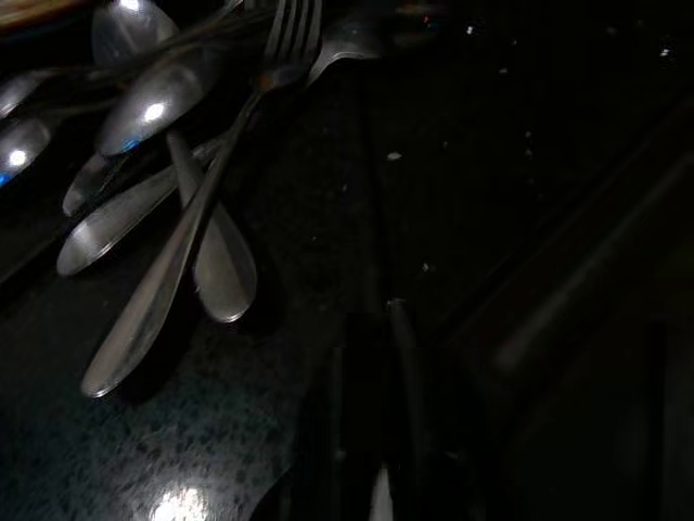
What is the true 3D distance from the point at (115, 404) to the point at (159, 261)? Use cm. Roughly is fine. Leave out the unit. 5
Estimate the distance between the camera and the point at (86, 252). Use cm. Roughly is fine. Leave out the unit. 16
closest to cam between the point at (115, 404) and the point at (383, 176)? point at (115, 404)
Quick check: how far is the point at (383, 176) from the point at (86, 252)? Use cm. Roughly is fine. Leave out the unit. 11
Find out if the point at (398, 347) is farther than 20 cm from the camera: nope
